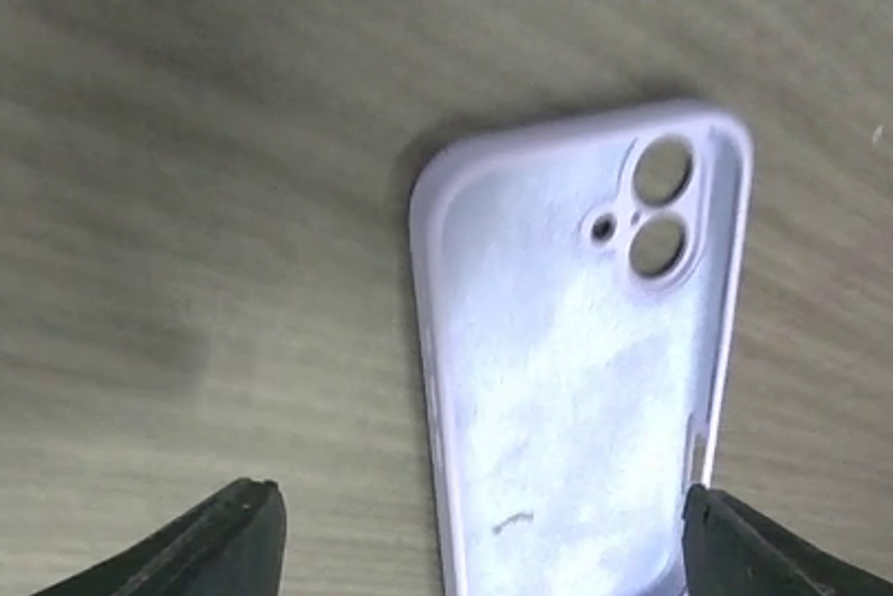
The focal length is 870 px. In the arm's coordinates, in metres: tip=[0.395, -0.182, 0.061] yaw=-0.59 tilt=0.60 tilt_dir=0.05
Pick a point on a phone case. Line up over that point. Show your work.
Phone case: at (574, 369)
Spot straight below the gripper: (379, 387)
Gap right in the image ≈ 0.047 m
Gap up in the image ≈ -0.006 m (measured parallel to the ground, though from here the point appears above the landing spot)
Image right, in the arm's axes = (cos(yaw), sin(yaw)) = (cos(-0.59), sin(-0.59)) = (0.831, -0.556)
Image up, in the arm's axes = (-sin(yaw), cos(yaw)) = (0.556, 0.831)
Move = gap right × image right + gap up × image up = 0.047 × (0.831, -0.556) + (-0.006) × (0.556, 0.831) = (0.036, -0.031) m
Target = tip + move = (0.395, -0.182) + (0.036, -0.031) = (0.431, -0.213) m
Distance to move = √(0.036² + (-0.031)²) = 0.048 m
Lined up already (within 0.02 m)? 0.048 ≥ 0.02, so no
